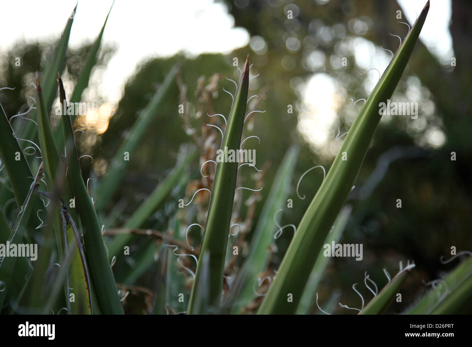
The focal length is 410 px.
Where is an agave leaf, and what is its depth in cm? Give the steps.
Position in the image: (220, 209)
Edge pixels: (203, 311), (248, 56)
Span in the image = √((248 − 203)² + (311 − 56)²) = 259 px
True span ≈ 18.3 cm
Distance from the camera = focal length × true span / span in the image = 410 × 18.3 / 259 = 29.0 cm
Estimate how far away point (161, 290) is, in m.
0.329
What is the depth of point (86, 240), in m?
0.285
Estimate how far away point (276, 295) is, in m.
0.288
